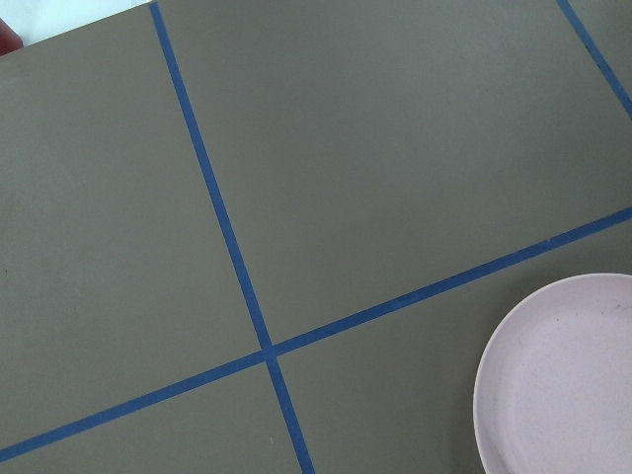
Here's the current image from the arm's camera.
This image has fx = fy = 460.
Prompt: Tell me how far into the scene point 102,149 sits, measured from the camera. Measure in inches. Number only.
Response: 18.1

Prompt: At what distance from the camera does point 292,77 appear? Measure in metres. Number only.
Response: 0.467

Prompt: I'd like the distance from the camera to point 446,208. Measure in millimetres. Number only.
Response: 424

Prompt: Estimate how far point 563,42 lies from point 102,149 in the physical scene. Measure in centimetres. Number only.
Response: 47.4

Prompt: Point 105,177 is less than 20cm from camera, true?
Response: no

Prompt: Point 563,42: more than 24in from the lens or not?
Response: no

